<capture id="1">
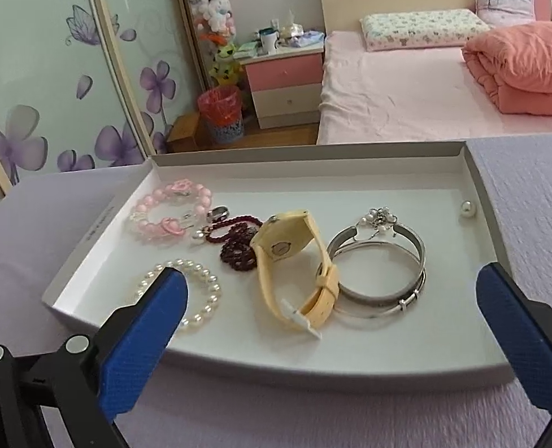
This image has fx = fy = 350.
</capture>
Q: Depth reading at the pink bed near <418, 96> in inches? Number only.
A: 41.9
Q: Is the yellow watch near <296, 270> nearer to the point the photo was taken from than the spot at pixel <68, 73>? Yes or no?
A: yes
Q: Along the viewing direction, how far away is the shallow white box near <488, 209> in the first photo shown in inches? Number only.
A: 8.2
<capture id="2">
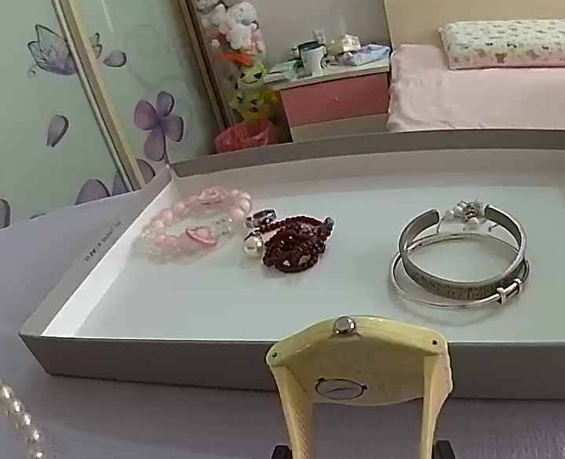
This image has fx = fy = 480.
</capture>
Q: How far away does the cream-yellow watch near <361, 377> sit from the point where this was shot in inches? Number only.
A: 4.6
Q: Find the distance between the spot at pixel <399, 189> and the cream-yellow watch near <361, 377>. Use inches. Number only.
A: 9.0
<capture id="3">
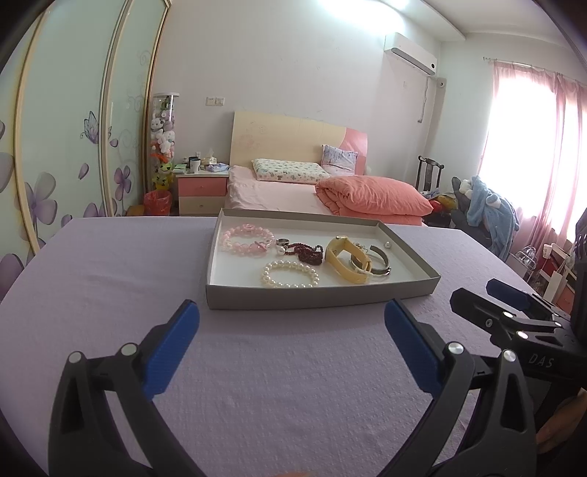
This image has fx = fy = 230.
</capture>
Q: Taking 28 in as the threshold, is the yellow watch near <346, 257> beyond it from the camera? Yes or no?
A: no
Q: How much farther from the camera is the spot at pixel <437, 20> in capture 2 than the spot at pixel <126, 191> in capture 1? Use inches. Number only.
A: 61.1
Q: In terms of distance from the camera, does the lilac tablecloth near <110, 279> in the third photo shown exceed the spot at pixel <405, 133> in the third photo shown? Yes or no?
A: no
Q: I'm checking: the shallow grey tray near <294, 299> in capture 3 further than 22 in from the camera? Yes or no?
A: no
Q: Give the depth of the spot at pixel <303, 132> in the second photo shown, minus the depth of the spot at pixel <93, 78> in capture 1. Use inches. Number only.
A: 30.8
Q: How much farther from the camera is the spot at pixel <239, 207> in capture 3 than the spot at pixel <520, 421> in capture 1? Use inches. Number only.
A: 45.6
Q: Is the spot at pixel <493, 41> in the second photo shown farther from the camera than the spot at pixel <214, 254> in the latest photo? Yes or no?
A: yes
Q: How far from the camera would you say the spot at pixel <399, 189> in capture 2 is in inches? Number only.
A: 12.9
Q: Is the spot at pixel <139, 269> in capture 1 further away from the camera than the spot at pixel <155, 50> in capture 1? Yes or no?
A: no
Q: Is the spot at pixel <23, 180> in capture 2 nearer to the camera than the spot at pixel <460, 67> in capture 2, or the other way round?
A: spot at pixel <23, 180> in capture 2
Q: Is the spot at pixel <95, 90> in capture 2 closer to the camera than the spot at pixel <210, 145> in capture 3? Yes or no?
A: yes
